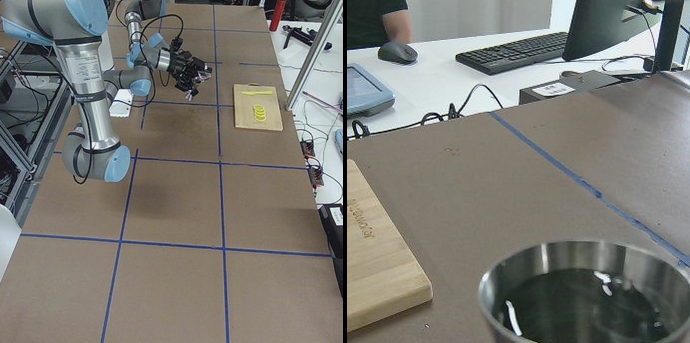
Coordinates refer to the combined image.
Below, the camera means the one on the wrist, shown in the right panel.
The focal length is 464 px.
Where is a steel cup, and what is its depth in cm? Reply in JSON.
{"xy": [588, 324], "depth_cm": 14.5}
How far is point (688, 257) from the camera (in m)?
0.475
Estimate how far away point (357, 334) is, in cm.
36.3
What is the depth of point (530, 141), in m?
0.661
